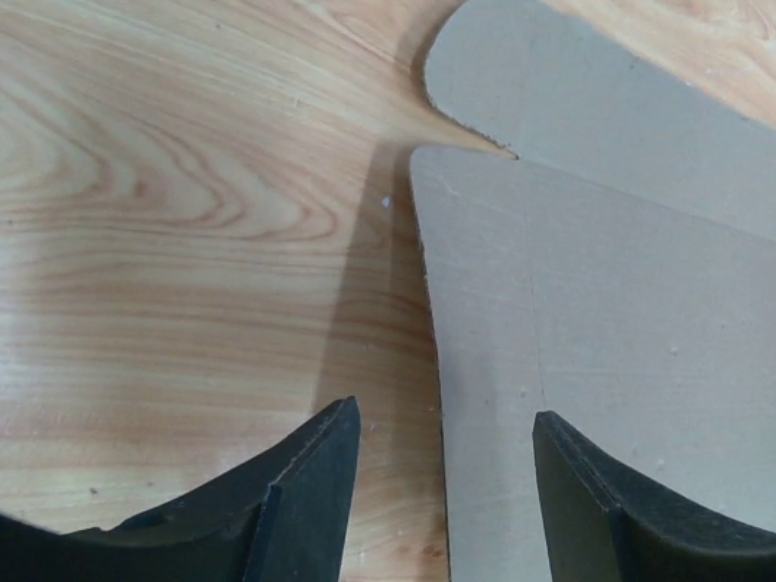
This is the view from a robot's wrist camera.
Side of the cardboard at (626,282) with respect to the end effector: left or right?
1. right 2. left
1. right
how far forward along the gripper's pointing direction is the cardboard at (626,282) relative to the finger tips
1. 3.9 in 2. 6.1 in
1. 3.9 in
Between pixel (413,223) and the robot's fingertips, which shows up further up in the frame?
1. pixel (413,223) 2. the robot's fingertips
1. pixel (413,223)
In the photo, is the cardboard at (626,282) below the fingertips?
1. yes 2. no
2. no
